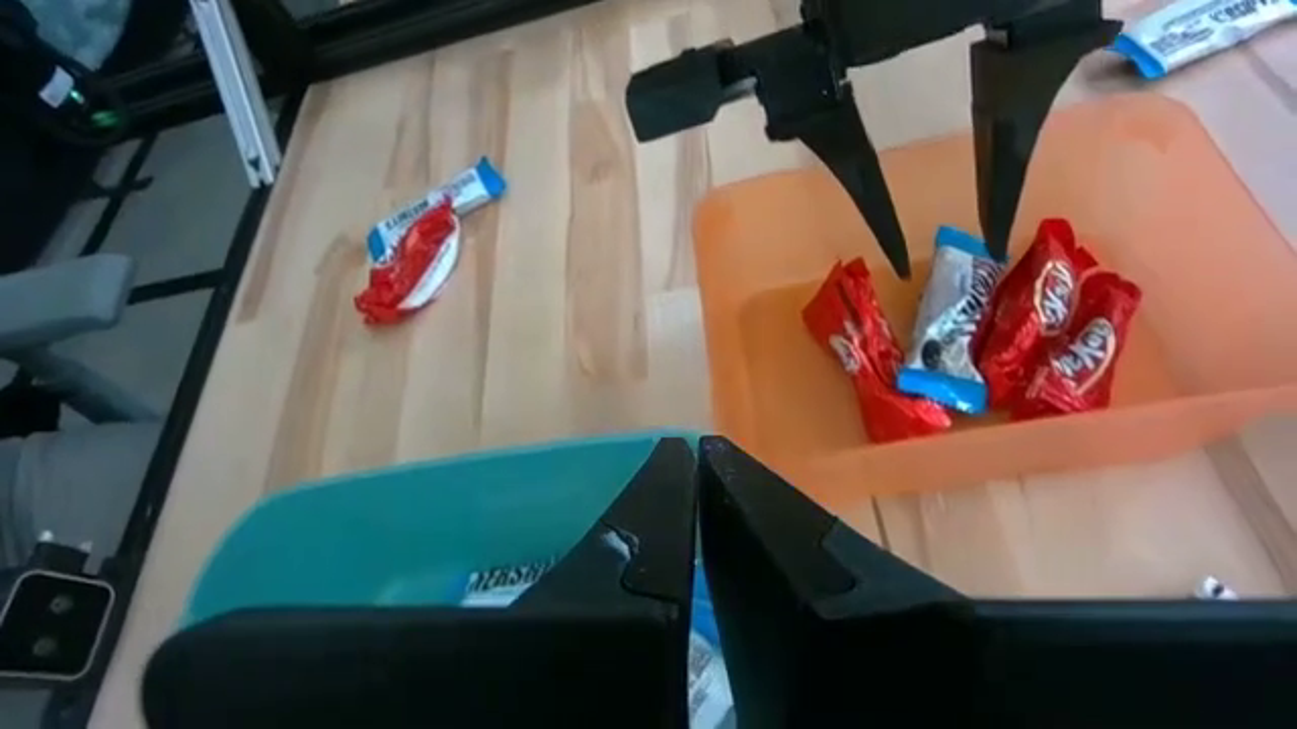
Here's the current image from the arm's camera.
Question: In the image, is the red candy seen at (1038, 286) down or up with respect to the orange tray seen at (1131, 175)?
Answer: down

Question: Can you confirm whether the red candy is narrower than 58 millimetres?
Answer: Yes

